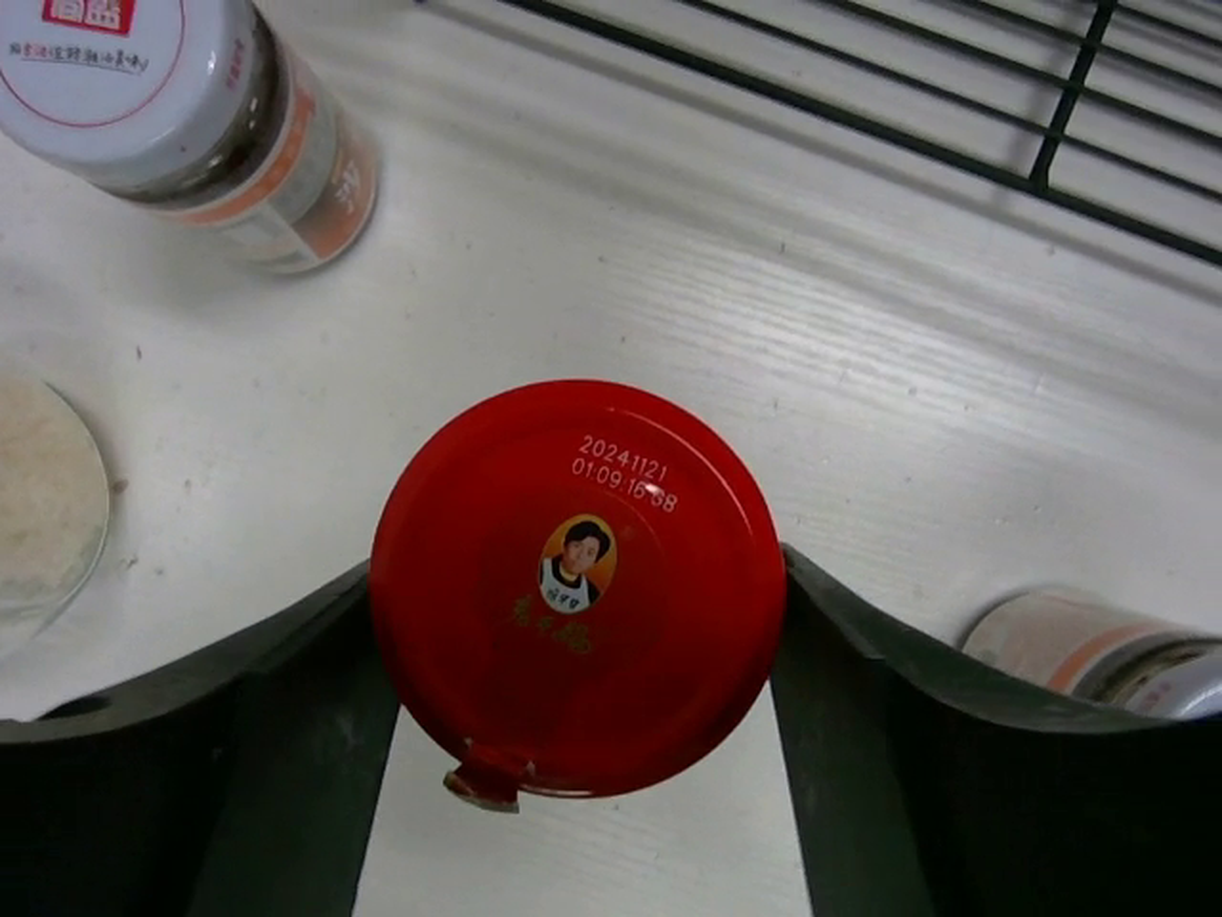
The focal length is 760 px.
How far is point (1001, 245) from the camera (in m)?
0.243
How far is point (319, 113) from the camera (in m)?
0.209
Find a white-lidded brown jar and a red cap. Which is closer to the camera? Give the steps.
White-lidded brown jar: at (1152, 667), depth ≈ 16.0 cm
Red cap: at (579, 568), depth ≈ 11.5 cm
Compare the depths: 11.5 < 16.0
Answer: red cap
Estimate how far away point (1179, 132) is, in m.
0.240
